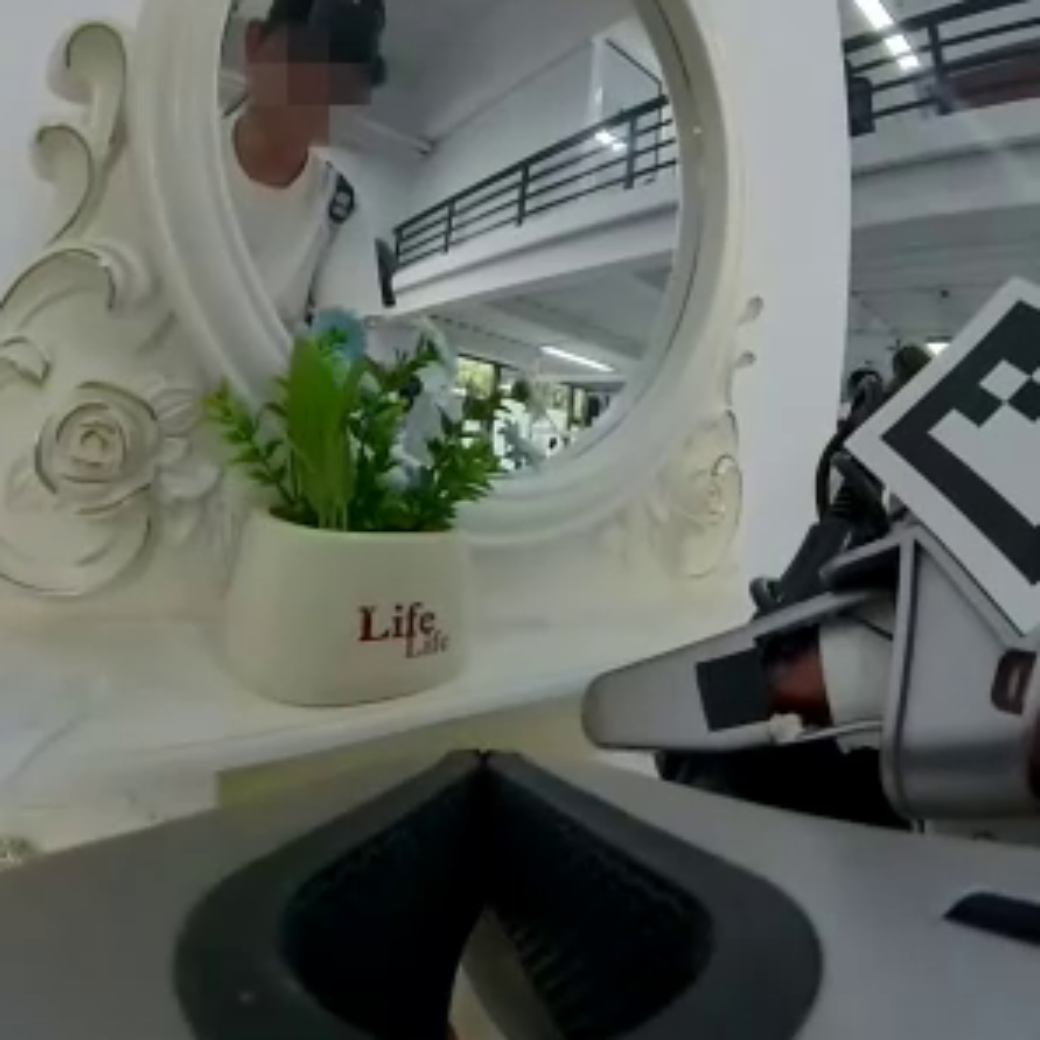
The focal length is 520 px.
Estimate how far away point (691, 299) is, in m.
0.482
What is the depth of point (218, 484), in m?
0.279
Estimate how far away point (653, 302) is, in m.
0.488
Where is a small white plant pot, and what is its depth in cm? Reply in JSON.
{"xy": [334, 618], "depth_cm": 21.5}
